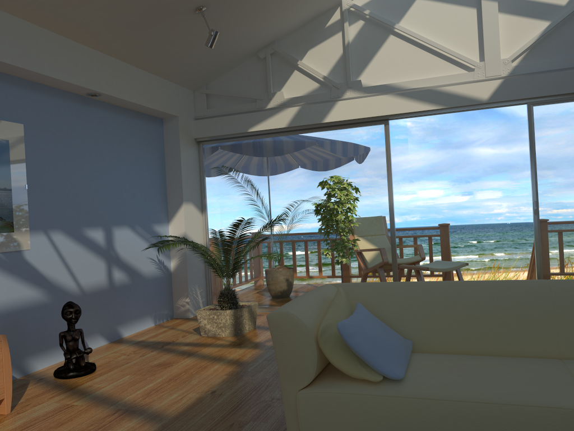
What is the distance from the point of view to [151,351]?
412cm

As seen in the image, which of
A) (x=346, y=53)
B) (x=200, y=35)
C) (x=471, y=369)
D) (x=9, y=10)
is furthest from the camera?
(x=346, y=53)

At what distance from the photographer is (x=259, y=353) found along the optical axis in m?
3.87

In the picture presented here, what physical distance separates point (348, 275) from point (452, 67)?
2.33 meters

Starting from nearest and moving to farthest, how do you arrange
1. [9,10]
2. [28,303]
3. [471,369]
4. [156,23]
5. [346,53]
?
[471,369] < [9,10] < [28,303] < [156,23] < [346,53]

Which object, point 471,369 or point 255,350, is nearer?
point 471,369

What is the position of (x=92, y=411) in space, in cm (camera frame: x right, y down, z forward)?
(-111, 112, 284)

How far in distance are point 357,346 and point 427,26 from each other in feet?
12.8

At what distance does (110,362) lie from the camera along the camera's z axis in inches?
152

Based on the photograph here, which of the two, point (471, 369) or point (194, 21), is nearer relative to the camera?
point (471, 369)

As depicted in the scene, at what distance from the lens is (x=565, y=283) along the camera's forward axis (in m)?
2.45

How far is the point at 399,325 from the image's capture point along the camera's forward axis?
2560mm

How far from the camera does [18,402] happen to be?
306cm

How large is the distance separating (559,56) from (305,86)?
2.42m

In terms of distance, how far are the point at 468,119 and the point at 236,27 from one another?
762 centimetres

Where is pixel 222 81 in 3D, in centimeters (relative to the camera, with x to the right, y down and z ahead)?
(-73, -153, 567)

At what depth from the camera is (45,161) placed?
3910 millimetres

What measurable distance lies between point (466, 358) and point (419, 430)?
0.52 meters

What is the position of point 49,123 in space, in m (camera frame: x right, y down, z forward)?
(-1.90, -0.74, 3.97)

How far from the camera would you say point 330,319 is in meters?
2.21

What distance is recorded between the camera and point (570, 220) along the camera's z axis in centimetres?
449

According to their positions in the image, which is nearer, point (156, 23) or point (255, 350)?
point (255, 350)

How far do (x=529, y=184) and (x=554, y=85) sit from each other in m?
6.68
